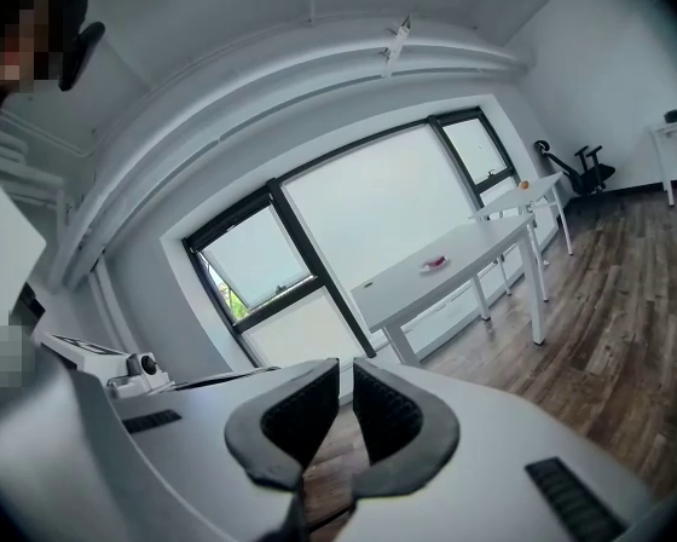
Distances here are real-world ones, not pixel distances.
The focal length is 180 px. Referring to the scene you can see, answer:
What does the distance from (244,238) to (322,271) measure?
471mm

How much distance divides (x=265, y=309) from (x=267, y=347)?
0.282 meters

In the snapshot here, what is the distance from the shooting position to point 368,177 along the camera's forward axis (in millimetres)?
957

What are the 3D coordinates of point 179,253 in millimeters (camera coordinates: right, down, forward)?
(-960, -98, 903)

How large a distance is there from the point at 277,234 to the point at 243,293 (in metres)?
0.397

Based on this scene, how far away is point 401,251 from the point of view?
1.090 m

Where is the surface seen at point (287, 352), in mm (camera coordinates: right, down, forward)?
(-331, 526, 1105)

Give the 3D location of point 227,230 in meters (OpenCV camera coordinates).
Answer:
(-0.622, -0.224, 0.926)

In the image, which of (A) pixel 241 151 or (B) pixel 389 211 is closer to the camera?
(A) pixel 241 151

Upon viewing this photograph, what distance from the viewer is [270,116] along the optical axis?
29.15 inches

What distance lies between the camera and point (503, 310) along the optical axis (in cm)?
95.3

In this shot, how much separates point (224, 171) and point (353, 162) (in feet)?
2.280

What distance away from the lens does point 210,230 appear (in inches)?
36.11

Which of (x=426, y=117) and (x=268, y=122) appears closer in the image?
(x=268, y=122)

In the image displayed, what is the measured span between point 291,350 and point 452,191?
1509 millimetres

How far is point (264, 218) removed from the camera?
0.949 m

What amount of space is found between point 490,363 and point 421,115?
1573 millimetres

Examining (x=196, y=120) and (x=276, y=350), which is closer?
(x=196, y=120)

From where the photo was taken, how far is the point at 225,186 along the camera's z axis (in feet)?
2.601

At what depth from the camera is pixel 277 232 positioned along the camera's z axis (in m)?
0.976

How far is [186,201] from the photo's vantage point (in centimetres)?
75.3
